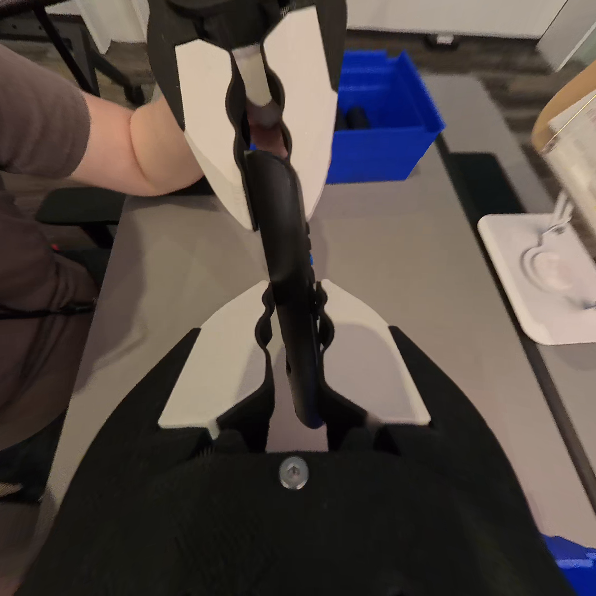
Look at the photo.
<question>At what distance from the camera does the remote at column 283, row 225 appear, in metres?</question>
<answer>about 0.11 metres</answer>
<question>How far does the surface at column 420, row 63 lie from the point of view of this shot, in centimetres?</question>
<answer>about 205 centimetres</answer>
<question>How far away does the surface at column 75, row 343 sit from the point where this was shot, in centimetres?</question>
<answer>about 38 centimetres</answer>
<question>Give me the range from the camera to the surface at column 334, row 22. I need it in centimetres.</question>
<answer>about 11 centimetres</answer>
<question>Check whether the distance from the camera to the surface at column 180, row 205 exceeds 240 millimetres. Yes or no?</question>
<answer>yes</answer>
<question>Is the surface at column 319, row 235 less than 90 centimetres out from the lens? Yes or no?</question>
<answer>yes</answer>
